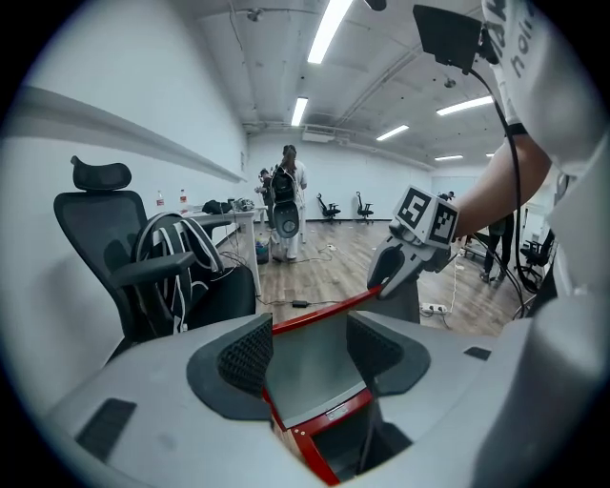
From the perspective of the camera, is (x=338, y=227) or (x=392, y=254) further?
(x=338, y=227)

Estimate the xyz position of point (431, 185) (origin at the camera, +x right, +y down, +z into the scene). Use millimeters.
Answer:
(5573, -2672, 5189)

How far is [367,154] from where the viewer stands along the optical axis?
4.608 metres

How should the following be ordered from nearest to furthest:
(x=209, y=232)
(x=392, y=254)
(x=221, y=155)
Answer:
(x=392, y=254) → (x=209, y=232) → (x=221, y=155)

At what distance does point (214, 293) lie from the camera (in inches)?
22.80

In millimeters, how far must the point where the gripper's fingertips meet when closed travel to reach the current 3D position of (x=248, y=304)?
531

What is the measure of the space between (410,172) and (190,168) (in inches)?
277.90

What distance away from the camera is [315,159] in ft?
14.559

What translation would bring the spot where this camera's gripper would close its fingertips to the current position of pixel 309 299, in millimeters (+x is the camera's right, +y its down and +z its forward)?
(-7, 444, 1123)

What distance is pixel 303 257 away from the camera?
2.111m

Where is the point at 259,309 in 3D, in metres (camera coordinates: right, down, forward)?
(-0.402, 0.535, 1.085)

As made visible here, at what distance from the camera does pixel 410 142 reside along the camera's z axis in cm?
409.9

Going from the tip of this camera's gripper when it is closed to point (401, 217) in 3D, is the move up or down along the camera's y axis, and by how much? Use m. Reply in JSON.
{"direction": "up", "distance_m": 0.096}

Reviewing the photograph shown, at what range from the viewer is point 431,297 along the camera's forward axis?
112.5 centimetres

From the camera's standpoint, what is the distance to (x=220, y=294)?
57.7 cm

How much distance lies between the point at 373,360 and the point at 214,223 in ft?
2.872

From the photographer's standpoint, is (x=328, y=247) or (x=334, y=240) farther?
(x=334, y=240)

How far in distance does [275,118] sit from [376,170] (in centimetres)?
386.8

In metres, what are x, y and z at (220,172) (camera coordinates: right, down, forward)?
(-1.758, -1.409, 2.448)

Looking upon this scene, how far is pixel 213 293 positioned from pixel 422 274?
215.6cm

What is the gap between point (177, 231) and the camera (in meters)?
0.385

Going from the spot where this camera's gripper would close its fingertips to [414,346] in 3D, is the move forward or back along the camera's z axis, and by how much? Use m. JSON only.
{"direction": "back", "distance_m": 0.068}

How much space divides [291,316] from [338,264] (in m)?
1.078

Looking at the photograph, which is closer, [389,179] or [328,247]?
[328,247]

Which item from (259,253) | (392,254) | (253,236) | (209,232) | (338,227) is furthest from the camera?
(338,227)

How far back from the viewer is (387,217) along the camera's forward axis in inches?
211.45

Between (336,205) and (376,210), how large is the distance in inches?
65.21
